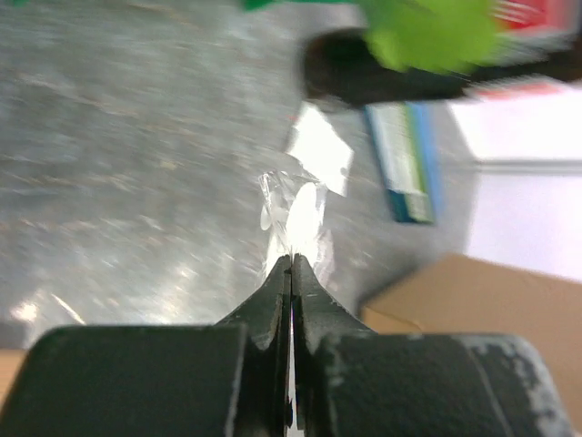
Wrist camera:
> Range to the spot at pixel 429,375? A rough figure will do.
roughly 0.03 m
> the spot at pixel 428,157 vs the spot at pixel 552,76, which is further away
the spot at pixel 428,157
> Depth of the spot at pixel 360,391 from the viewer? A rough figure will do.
roughly 0.03 m
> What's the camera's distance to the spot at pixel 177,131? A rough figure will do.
roughly 0.20 m
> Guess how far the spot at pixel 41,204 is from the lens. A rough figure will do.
roughly 0.15 m
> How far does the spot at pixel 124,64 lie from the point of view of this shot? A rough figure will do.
roughly 0.18 m
